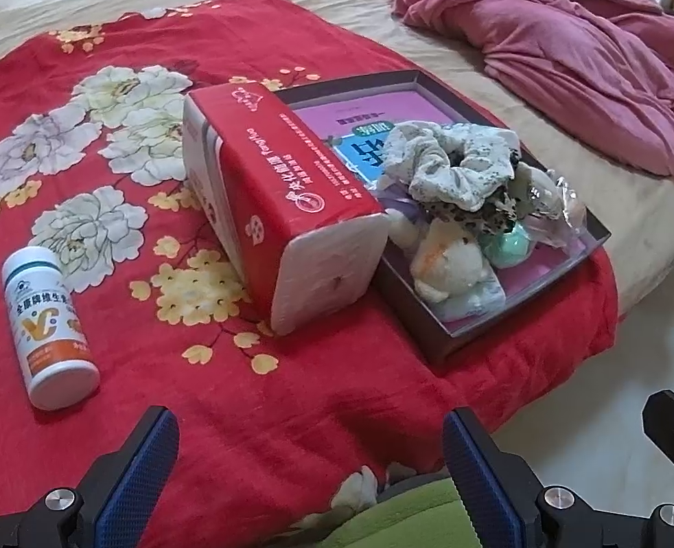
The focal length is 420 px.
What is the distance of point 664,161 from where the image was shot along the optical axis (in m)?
0.494

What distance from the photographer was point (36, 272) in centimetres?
23.1

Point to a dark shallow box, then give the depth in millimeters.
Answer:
[466, 339], 272 millimeters

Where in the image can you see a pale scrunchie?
(452, 163)

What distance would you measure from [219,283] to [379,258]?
11.3cm

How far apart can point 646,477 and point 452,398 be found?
0.861m

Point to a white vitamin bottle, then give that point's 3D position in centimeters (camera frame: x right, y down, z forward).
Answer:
(47, 325), at (-17.3, 2.9, 21.0)

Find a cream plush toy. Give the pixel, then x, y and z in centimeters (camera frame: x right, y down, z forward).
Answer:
(449,257), at (7.0, -1.0, 25.6)

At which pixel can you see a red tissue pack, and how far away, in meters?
[287,187], 0.237 meters

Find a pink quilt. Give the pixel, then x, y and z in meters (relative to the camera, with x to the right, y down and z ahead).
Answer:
(561, 29), at (0.330, -0.359, 0.481)

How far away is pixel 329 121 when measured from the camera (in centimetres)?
42.5

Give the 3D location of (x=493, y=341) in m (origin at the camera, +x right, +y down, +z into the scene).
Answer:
(0.114, 0.048, 0.291)

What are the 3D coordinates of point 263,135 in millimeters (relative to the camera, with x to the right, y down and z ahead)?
(-48, -92, 267)

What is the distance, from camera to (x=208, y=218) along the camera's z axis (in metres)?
0.312

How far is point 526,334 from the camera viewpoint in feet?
0.986

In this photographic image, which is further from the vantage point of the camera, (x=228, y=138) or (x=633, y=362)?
(x=633, y=362)

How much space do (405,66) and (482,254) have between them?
1.252 feet

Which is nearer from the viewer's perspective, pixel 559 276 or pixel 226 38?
pixel 559 276

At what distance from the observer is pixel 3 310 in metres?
0.246

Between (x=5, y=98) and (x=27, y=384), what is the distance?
0.495 metres

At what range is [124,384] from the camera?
23.1 cm

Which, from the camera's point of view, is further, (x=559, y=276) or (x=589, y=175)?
(x=589, y=175)

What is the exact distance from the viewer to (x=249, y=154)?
253mm
